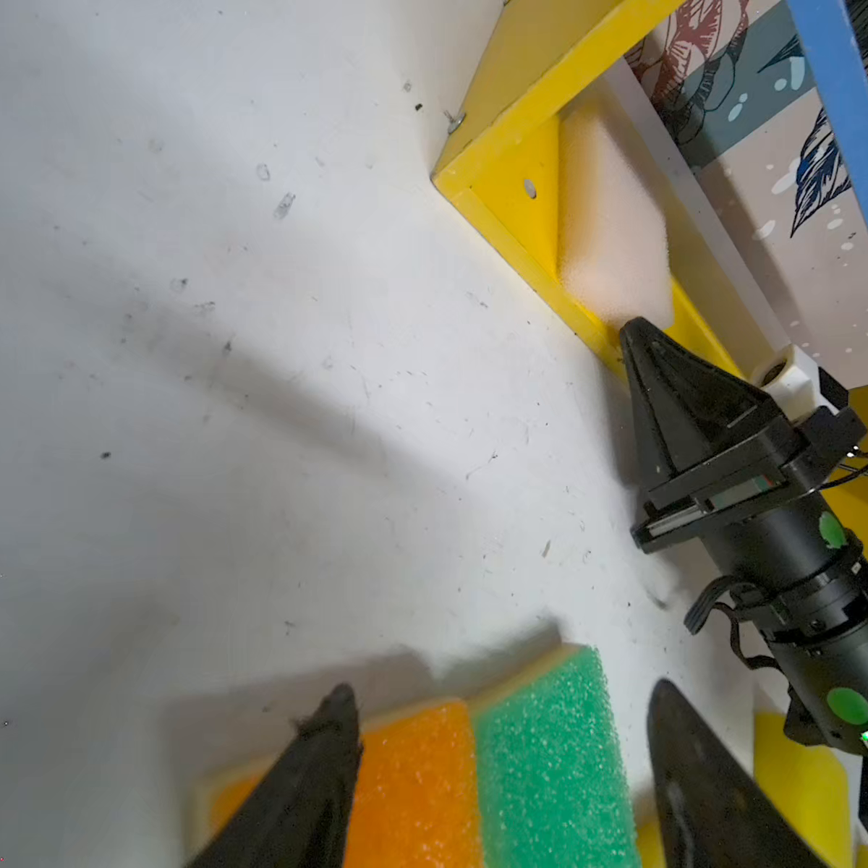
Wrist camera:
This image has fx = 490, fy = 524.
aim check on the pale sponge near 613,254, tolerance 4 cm No.
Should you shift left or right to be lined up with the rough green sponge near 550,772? Right.
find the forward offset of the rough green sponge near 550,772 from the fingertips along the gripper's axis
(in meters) 0.037 m.
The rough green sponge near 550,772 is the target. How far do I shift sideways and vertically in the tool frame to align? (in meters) Right 0.018 m; down 0.086 m.
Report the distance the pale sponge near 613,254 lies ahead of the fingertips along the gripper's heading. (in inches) 7.5 in.
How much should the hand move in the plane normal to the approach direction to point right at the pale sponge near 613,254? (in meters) Right 0.059 m; up 0.049 m.
